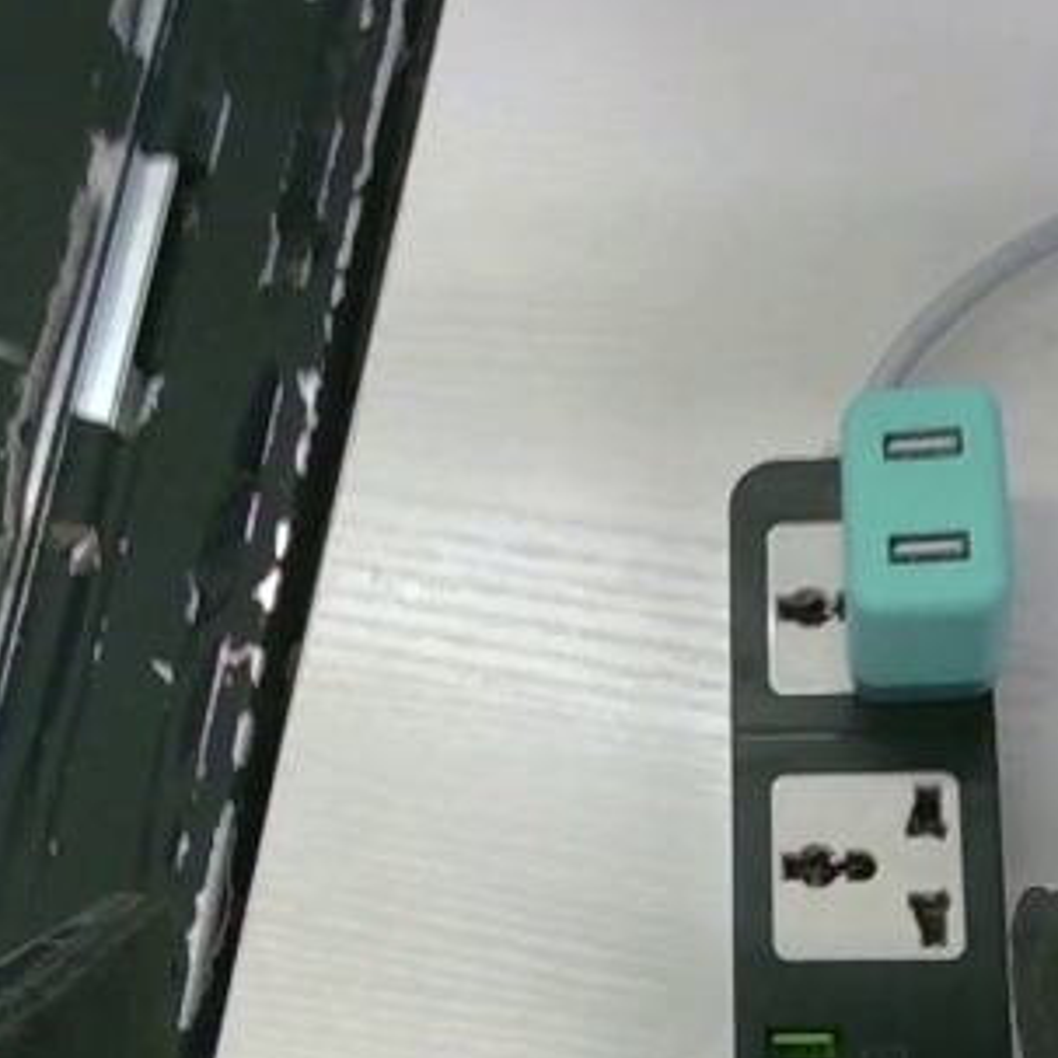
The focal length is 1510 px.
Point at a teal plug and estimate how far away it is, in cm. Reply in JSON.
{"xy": [923, 490], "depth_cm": 23.9}
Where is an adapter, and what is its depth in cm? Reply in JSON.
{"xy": [874, 968], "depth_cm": 26.8}
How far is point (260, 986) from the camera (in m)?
0.314
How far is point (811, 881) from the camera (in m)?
0.276
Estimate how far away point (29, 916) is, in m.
0.323
